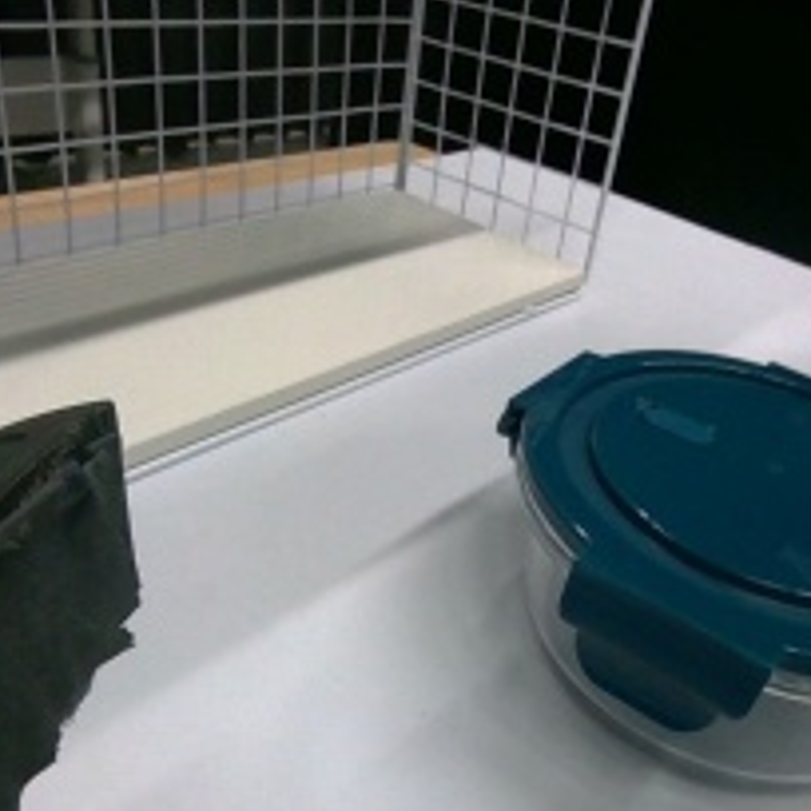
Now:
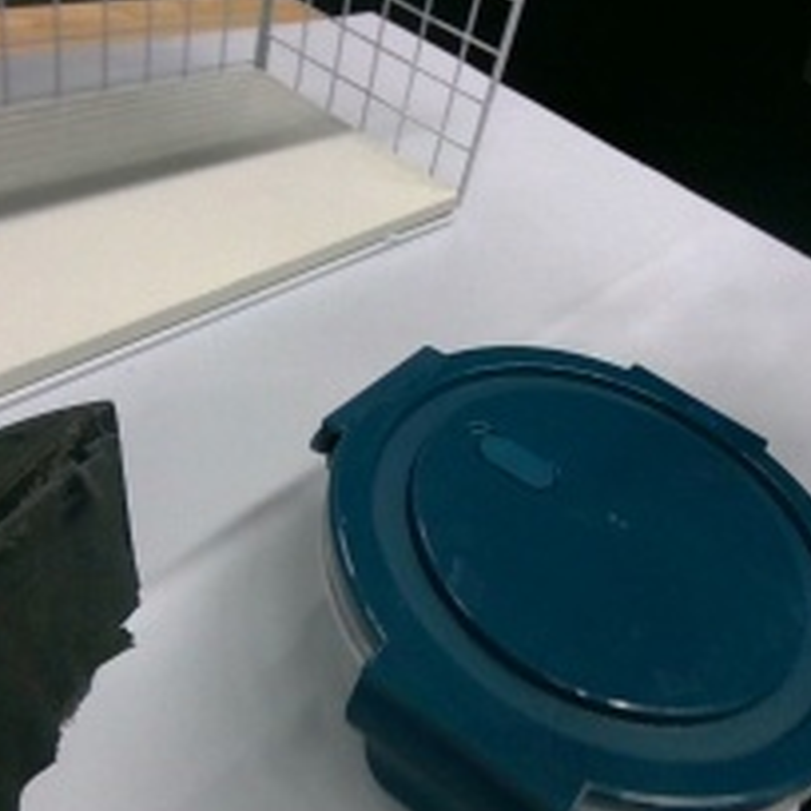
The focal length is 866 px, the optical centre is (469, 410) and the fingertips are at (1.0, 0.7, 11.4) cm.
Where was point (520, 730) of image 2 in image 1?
[718, 607]
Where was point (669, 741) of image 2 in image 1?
out of view
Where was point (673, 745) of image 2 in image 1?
out of view
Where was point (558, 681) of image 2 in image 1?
[746, 575]
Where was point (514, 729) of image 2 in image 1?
[713, 606]
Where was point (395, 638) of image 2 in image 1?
[596, 538]
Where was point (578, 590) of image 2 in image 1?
[750, 513]
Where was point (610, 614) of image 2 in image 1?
[783, 530]
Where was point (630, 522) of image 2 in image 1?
[786, 467]
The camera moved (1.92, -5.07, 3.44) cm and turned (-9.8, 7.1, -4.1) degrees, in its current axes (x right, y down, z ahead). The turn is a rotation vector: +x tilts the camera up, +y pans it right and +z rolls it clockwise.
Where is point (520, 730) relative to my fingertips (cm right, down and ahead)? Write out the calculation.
Same point in image 1: (718, 607)
Lens distortion: small
Without the rotation = (718, 607) rotated by (9.8, -7.1, 4.1) degrees = (592, 465)
Parallax in y = 465 - 730 = -265 px
Pixels from centre = 465 - 410 = 55 px
Depth = (focal length * move down - pixels from centre * move ahead) / parallax = (866 * (-5.07) - 55 * 3.44) / (-265) = (-4390.62 - 189.2) / (-265) = -4579.82 / (-265) = 17.3 cm
Right of the camera = (x - centre x) * depth / focal length = (520 - 469) * 17.3 / 866 = 1.0 cm
Down from the camera = (y - centre y) * depth / focal length = (730 - 410) * 17.3 / 866 = 6.4 cm
Offset = (right, down, depth) - fingertips = (1.0, 6.4, 17.3) - (1.0, 0.7, 11.4) = (0.0, 5.7, 5.9) cm
Would closing now pinch that exact spot? no
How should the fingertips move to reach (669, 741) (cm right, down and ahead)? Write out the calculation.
Same point in image 1: out of view, so can't triangulate
Depth by eye ≈ 18.2 cm
Right of the camera = (x - centre x) * depth / focal length = (669 - 469) * 18.2 / 866 = 4.2 cm
Down from the camera = (y - centre y) * depth / focal length = (741 - 410) * 18.2 / 866 = 7.0 cm
Offset = (right, down, depth) - fingertips = (4.2, 7.0, 18.2) - (1.0, 0.7, 11.4) = (3.2, 6.3, 6.8) cm
Would closing now pinch that exact spot? no
